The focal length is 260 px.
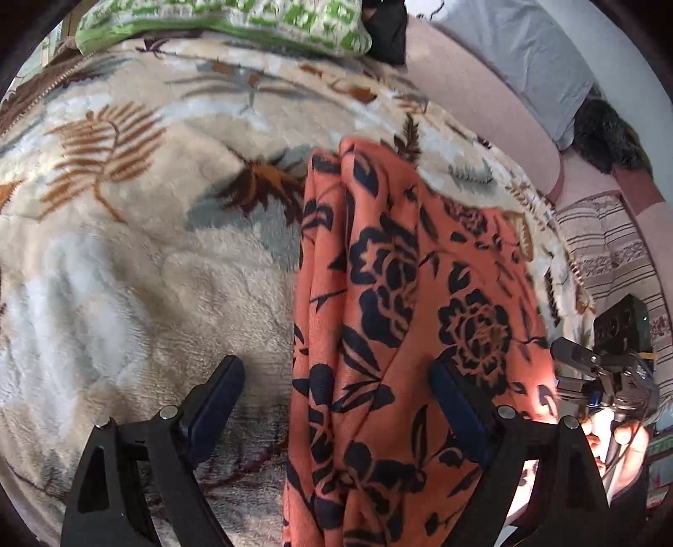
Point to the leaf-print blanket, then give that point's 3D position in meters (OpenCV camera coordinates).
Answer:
(125, 261), at (-0.099, -0.013, 0.092)

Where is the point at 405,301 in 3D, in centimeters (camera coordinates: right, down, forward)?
(3.1, 0.5, 11.1)

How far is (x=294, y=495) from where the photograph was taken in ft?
0.268

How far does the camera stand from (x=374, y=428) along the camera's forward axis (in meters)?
0.089

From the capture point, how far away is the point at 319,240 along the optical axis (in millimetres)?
124

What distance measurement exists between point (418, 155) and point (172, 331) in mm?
330

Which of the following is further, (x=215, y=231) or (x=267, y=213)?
(x=267, y=213)

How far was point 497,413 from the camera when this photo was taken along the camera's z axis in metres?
0.066

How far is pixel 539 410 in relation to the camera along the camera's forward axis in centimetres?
13.7

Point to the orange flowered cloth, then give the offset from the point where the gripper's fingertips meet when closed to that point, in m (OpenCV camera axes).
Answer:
[403,319], offset (0.030, -0.022, -0.022)

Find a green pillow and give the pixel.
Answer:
(219,21)

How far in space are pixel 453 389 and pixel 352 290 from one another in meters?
0.058

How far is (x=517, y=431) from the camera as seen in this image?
5.6cm

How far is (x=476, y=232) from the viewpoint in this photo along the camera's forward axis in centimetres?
19.4

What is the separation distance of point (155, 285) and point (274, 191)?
0.099m

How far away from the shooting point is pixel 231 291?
0.400ft

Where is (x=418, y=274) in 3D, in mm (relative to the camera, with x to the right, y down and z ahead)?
(41, -7, 125)

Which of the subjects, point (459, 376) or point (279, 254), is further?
point (279, 254)

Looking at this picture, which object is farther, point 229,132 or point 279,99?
point 279,99
